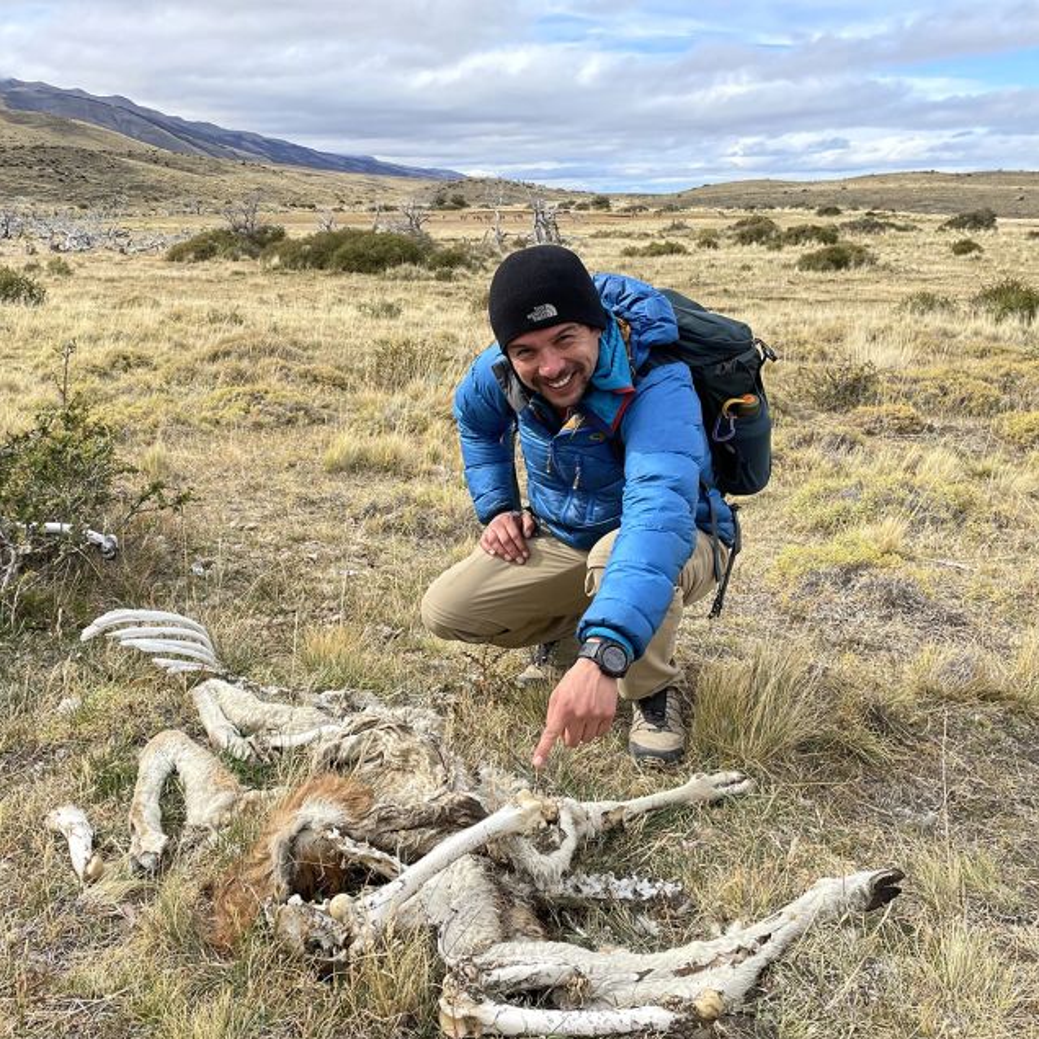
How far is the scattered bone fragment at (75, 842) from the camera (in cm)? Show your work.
Edges: (57, 807), (100, 877)
Actual span: about 24.9 cm
Span in pixels = sqrt((100 - 57)^2 + (877 - 807)^2) = 82 px
Focal length: about 930 px
Depth = focal length * actual span / span in pixels = 930 * 24.9 / 82 = 282.4 cm
